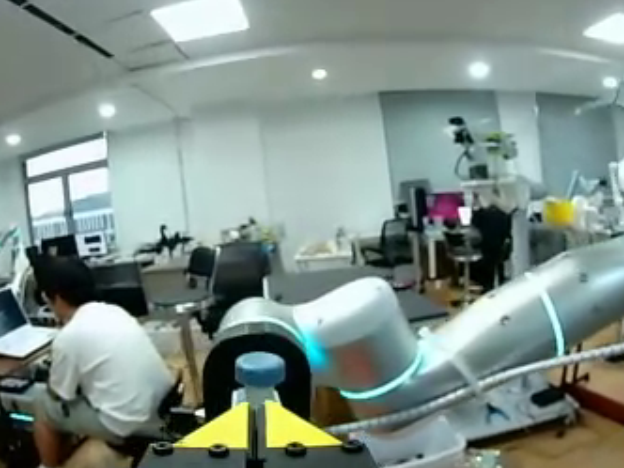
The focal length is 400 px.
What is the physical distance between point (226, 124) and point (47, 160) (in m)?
2.679

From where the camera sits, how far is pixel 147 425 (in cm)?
130.6

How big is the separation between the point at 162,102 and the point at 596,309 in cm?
456.4

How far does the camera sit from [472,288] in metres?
4.161

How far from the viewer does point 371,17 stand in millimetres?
2920

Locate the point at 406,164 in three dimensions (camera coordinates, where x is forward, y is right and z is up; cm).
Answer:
(508.8, 125.4, 90.8)

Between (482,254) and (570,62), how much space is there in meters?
2.565

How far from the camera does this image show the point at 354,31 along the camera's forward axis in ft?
10.482

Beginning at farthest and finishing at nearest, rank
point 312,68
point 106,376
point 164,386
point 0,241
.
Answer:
1. point 312,68
2. point 0,241
3. point 164,386
4. point 106,376

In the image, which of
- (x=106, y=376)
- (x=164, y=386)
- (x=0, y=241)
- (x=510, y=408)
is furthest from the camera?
(x=0, y=241)

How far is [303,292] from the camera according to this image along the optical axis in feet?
6.585

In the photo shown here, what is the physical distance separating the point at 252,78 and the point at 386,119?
1.955 metres

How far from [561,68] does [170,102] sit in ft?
15.493

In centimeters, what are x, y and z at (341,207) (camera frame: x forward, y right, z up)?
(504.4, 37.2, 33.1)

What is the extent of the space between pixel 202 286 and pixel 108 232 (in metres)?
3.321

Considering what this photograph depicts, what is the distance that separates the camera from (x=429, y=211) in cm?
487.6

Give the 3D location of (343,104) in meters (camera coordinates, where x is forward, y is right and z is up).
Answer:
(4.975, 0.431, 1.670)

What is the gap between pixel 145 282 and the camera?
11.585ft

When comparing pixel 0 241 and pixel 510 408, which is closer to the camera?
pixel 510 408

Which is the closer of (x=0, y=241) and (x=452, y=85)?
(x=0, y=241)

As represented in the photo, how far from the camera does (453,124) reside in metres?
1.866

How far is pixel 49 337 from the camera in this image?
153.3 centimetres

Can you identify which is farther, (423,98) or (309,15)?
(423,98)
